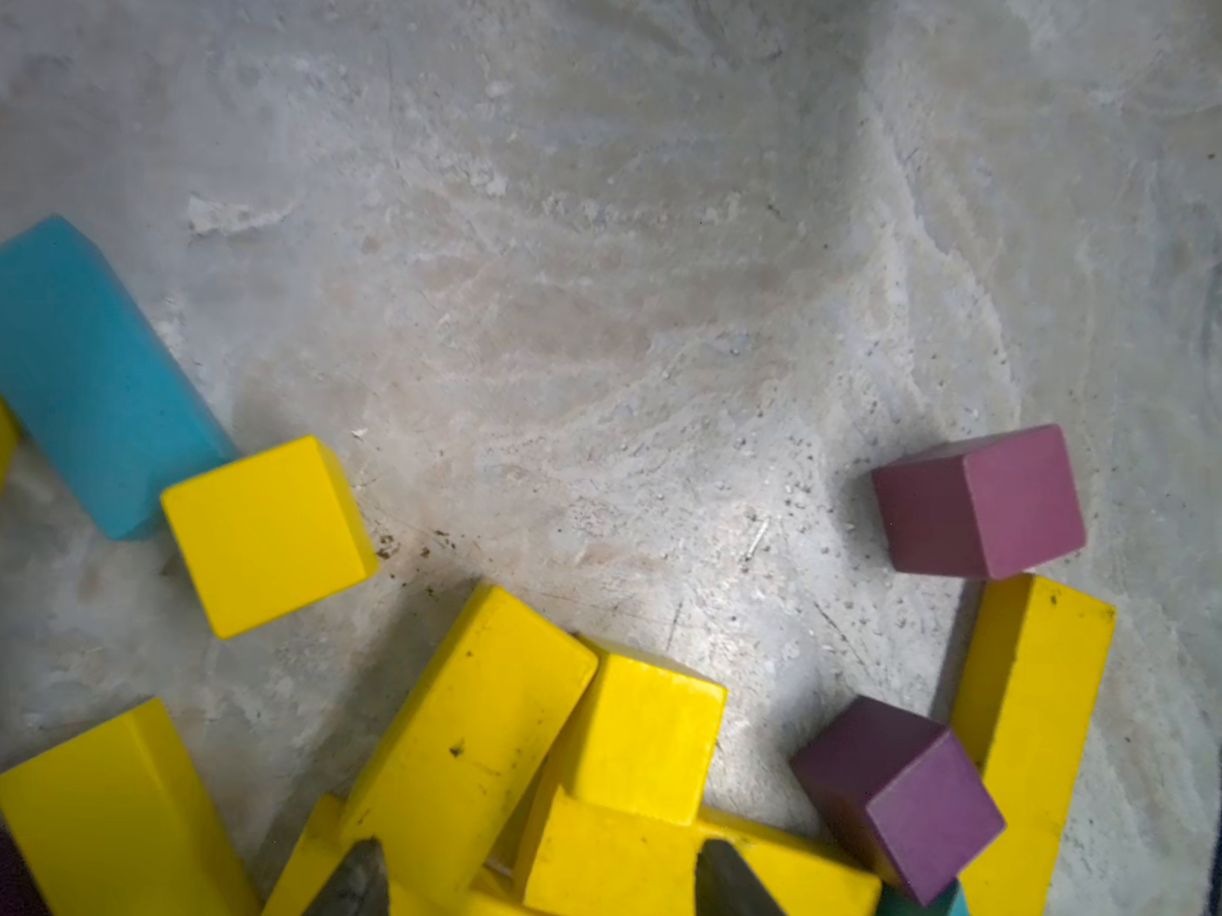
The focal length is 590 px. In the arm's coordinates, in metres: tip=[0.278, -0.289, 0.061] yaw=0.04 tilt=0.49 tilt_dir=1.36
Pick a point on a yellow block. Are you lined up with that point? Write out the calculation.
Yellow block: at (1035, 661)
Going straight down, the gripper lands at: (522, 784)
Error right in the picture ≈ 0.141 m
Error up in the picture ≈ 0.016 m
Picture right, in the arm's axes = (cos(yaw), sin(yaw)) = (cos(0.04), sin(0.04)) = (0.999, 0.040)
Picture up, in the arm's axes = (-sin(yaw), cos(yaw)) = (-0.040, 0.999)
Move = error right × picture right + error up × picture up = 0.141 × (0.999, 0.040) + 0.016 × (-0.040, 0.999) = (0.140, 0.022) m
Target = tip + move = (0.278, -0.289) + (0.140, 0.022) = (0.418, -0.267) m
Length of the move = √(0.140² + 0.022²) = 0.142 m
Lined up (within 0.02 m)? 0.142 ≥ 0.02, so no
